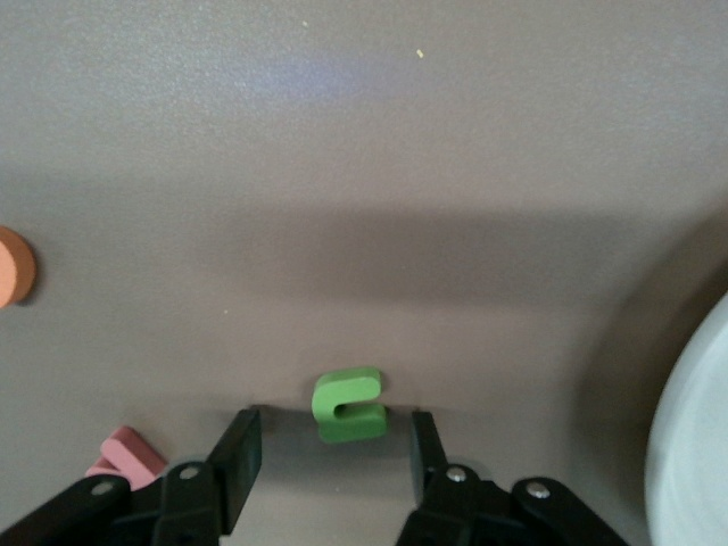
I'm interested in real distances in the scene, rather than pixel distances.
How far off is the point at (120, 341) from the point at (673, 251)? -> roughly 0.185 meters
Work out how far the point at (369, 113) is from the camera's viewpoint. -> roughly 0.130 meters
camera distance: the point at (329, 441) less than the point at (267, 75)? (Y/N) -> N
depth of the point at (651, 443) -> roughly 0.134 meters
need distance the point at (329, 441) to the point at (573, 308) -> roughly 0.093 meters
